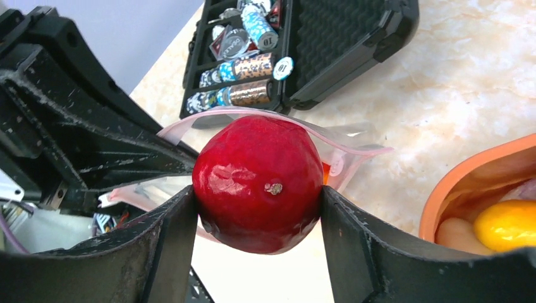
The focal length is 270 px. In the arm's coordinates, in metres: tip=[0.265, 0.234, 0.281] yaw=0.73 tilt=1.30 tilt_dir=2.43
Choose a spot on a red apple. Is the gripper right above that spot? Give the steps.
Red apple: at (258, 183)
Where the gripper would land: (260, 191)
Error right in the image: about 0.012 m
Error up in the image: about -0.004 m
Image right, in the arm's axes = (cos(yaw), sin(yaw)) = (cos(0.73), sin(0.73)) = (0.745, 0.667)
Image up, in the arm's axes = (-sin(yaw), cos(yaw)) = (-0.667, 0.745)
Move = error right * image right + error up * image up = 0.012 * (0.745, 0.667) + (-0.004) * (-0.667, 0.745) = (0.012, 0.005) m
New position = tip + move = (0.265, 0.234) + (0.012, 0.005) = (0.277, 0.239) m
Distance to move = sqrt(0.012^2 + 0.005^2) = 0.013 m
Lined up (within 0.02 m)? 0.013 < 0.02, so yes
